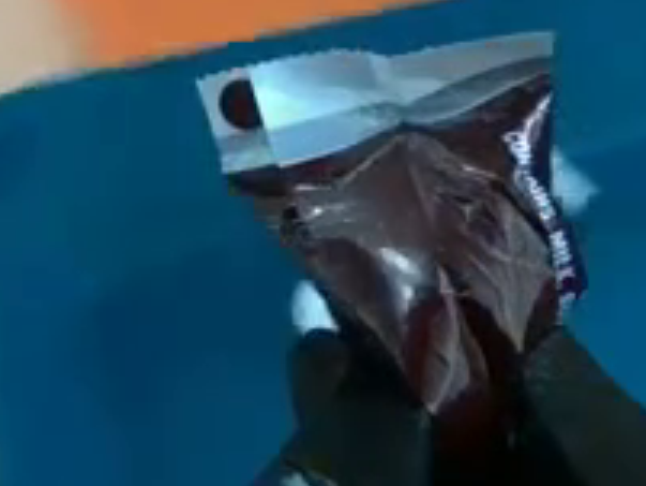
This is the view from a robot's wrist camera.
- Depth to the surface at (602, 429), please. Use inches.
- 3.2 inches or so.
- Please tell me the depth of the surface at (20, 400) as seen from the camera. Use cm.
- The depth is 20.5 centimetres.
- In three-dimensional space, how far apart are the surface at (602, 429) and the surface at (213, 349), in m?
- Around 0.187 metres.
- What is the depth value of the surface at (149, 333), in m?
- Around 0.263 metres.
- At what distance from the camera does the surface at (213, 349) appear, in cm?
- About 26.1 centimetres from the camera.
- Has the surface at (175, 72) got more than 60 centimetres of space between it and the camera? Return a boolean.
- False
